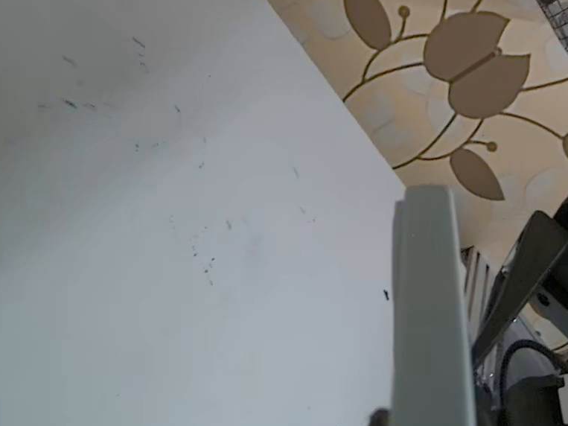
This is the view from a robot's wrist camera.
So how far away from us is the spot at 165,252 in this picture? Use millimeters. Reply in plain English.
From the viewpoint of this photo, the spot at 165,252 is 452 mm away.
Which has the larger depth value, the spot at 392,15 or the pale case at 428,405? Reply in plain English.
Checking the spot at 392,15 against the pale case at 428,405, the farther from the camera turns out to be the spot at 392,15.
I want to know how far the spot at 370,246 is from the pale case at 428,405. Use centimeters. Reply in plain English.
Going straight from the spot at 370,246 to the pale case at 428,405 covers 56.7 cm.
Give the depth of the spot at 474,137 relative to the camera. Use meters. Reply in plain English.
Relative to the camera, the spot at 474,137 sits at a depth of 0.713 m.
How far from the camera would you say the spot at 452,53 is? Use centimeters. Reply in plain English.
The spot at 452,53 sits 66.2 cm from the camera.
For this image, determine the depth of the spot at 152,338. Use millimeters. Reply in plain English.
The depth of the spot at 152,338 is 422 mm.
